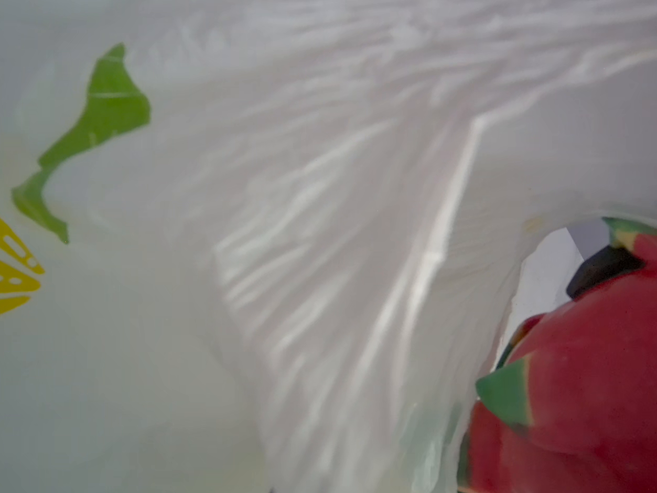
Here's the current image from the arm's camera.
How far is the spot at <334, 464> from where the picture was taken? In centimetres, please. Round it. approx. 8 centimeters
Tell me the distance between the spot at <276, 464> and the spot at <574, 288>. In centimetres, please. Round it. approx. 11 centimeters
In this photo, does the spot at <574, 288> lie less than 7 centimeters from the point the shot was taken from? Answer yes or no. no
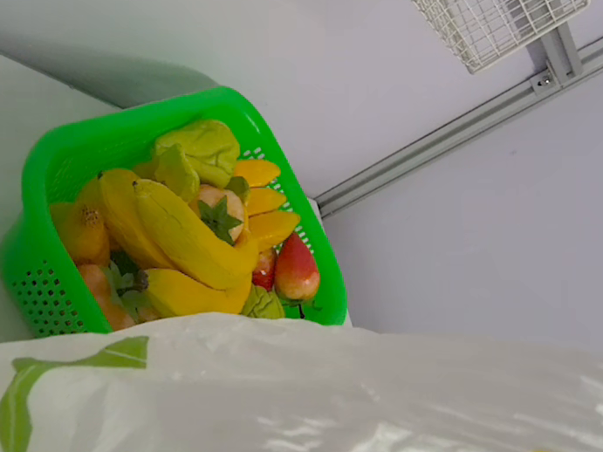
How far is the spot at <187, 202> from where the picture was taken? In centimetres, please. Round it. approx. 47 centimeters
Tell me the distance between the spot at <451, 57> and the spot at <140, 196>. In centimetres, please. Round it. approx. 51 centimeters
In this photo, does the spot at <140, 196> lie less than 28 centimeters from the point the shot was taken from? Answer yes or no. no
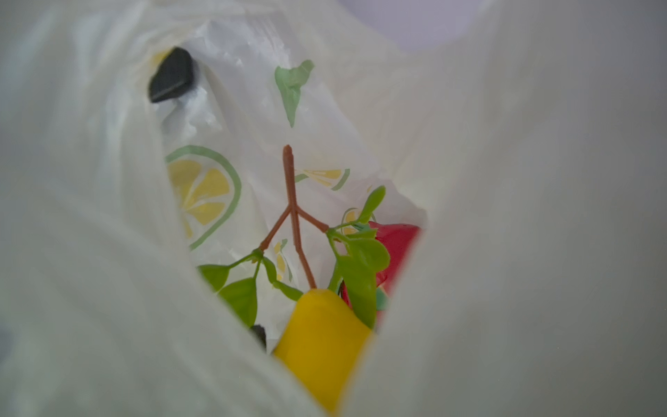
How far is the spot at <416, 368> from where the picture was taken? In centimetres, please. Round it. approx. 7 centimeters
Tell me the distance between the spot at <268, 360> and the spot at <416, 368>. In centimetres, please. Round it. approx. 5 centimeters
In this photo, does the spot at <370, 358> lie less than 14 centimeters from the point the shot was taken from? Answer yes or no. yes
